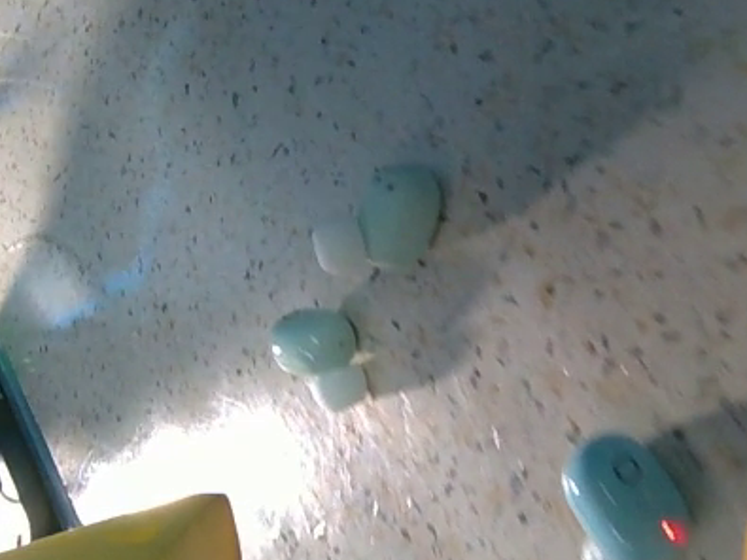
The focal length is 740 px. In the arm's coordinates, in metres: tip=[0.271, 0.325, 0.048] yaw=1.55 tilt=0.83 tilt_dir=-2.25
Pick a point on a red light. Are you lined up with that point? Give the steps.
Red light: at (676, 532)
Spot straight below the gripper: (596, 484)
Offset right in the image ≈ 0.010 m
Offset up in the image ≈ -0.007 m
Image right, in the arm's axes = (cos(yaw), sin(yaw)) = (cos(1.55), sin(1.55)) = (0.021, 1.000)
Image up, in the arm's axes = (-sin(yaw), cos(yaw)) = (-1.000, 0.021)
Move = offset right × image right + offset up × image up = 0.010 × (0.021, 1.000) + (-0.007) × (-1.000, 0.021) = (0.007, 0.010) m
New position = tip + move = (0.271, 0.325) + (0.007, 0.010) = (0.278, 0.335) m
Length of the move = √(0.007² + 0.010²) = 0.012 m
Lined up (within 0.02 m)? 0.012 < 0.02, so yes
